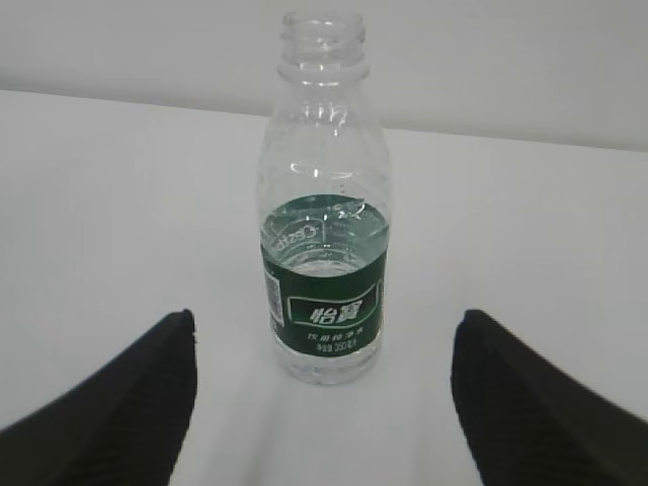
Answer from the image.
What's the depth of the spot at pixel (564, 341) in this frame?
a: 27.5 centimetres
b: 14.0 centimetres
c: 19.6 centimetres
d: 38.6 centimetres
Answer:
a
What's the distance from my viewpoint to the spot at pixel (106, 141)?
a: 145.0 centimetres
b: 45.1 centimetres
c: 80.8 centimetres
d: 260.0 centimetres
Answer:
b
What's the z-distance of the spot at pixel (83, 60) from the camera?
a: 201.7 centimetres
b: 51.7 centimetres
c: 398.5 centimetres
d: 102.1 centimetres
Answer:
b
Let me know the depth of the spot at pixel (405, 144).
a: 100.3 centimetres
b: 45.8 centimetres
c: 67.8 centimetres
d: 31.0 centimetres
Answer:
b
